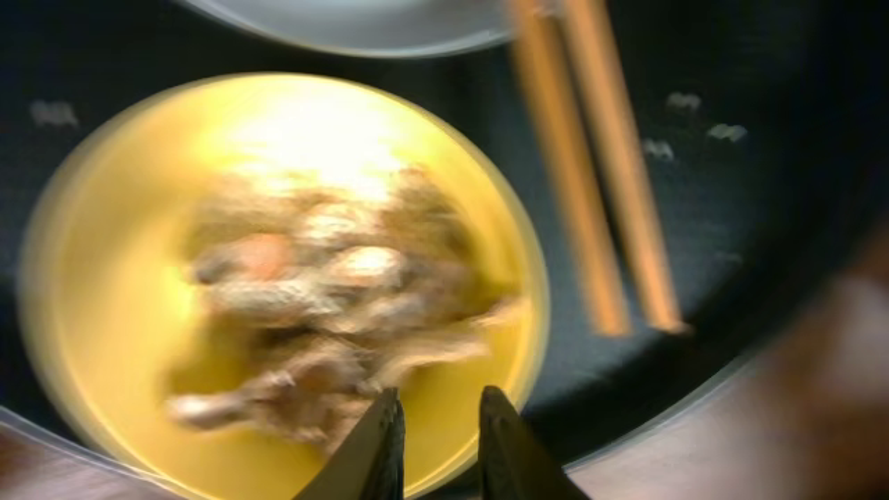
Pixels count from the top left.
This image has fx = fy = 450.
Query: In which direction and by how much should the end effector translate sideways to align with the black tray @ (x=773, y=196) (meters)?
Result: right by 0.124 m
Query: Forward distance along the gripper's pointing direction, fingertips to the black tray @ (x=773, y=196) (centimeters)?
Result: about 8.9 cm
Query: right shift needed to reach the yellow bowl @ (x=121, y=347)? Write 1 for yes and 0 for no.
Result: 0
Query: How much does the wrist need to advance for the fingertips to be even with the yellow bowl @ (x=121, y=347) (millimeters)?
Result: about 25 mm
